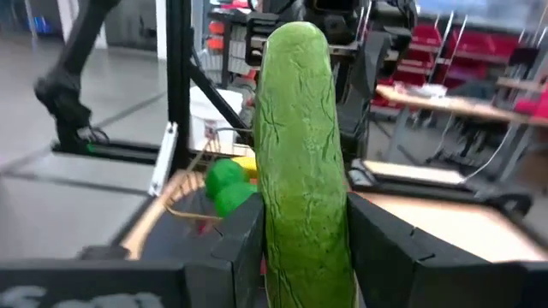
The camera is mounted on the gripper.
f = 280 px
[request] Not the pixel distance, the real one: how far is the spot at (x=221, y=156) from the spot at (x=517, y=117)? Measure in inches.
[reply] 104.4
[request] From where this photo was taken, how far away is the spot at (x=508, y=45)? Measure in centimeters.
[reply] 382.2
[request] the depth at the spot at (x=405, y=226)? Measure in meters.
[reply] 0.074
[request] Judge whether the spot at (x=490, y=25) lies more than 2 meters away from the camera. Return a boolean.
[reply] true
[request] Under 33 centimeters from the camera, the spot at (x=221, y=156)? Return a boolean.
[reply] false
